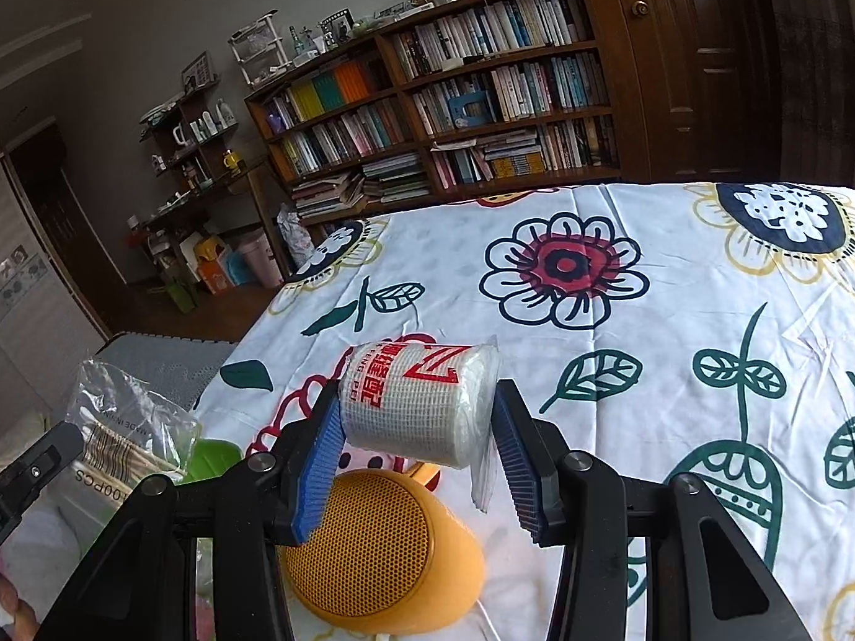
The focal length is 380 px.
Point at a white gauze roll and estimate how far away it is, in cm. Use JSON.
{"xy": [411, 399], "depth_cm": 9.8}
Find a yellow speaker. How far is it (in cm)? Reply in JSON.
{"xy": [387, 561], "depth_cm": 10.7}
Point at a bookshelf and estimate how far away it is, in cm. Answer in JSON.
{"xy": [560, 102], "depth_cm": 125.7}
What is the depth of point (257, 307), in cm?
210.4
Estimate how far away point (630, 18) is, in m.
1.039
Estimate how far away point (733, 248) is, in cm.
24.7
